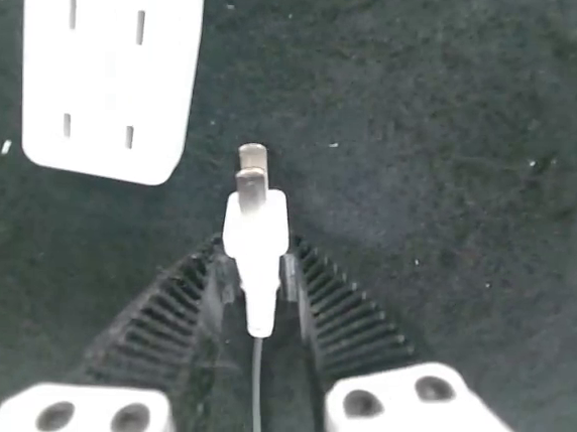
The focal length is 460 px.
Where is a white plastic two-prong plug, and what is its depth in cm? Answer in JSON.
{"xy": [256, 223], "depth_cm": 10.8}
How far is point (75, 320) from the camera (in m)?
0.129
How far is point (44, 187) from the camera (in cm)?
11.4
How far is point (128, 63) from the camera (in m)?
0.086
